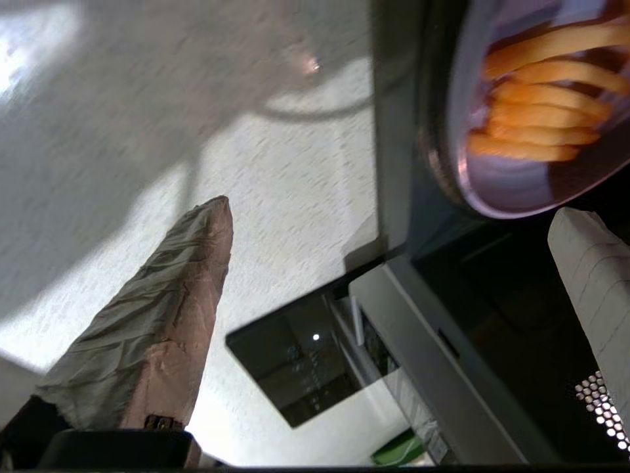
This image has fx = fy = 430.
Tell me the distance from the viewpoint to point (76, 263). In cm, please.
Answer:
around 24.5 cm
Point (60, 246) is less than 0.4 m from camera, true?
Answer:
yes
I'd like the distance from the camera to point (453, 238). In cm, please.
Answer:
around 27.5 cm
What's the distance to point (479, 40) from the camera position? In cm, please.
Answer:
around 13.0 cm
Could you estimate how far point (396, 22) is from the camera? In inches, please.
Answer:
around 8.0 in
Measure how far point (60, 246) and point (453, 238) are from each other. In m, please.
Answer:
around 0.225 m
